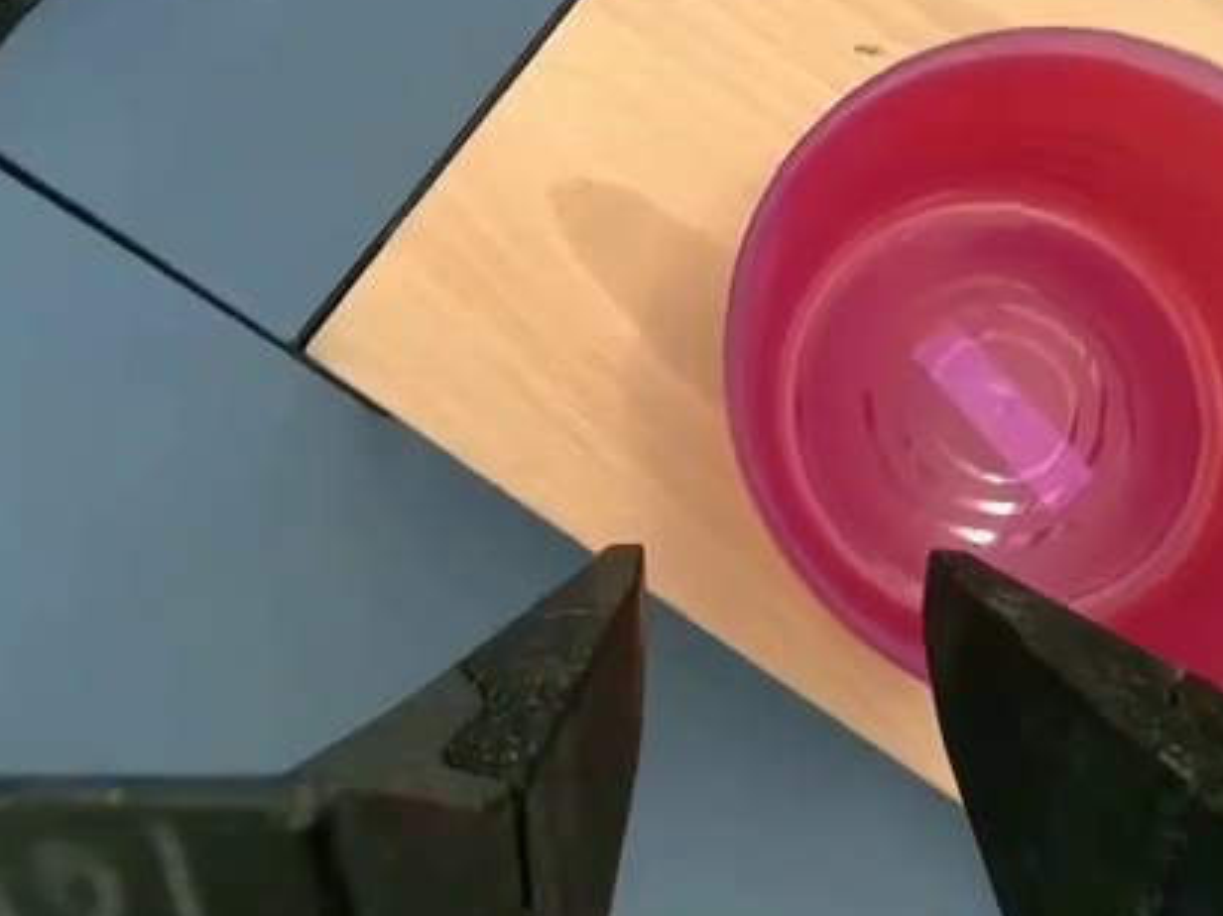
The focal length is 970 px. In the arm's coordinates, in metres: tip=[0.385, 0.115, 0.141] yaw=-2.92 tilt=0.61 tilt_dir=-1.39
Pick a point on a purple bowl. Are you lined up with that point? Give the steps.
Purple bowl: at (1078, 358)
Spot straight below the gripper: (733, 626)
Offset right in the picture ≈ 0.072 m
Offset up in the picture ≈ 0.055 m
Picture right, in the arm's axes = (cos(yaw), sin(yaw)) = (cos(-2.92), sin(-2.92)) = (-0.976, -0.220)
Picture up, in the arm's axes = (-sin(yaw), cos(yaw)) = (0.220, -0.976)
Move = offset right × picture right + offset up × picture up = 0.072 × (-0.976, -0.220) + 0.055 × (0.220, -0.976) = (-0.058, -0.070) m
New position = tip + move = (0.385, 0.115) + (-0.058, -0.070) = (0.327, 0.045) m
Length of the move = √((-0.058)² + (-0.070)²) = 0.091 m
Lined up (within 0.02 m)? 0.091 ≥ 0.02, so no
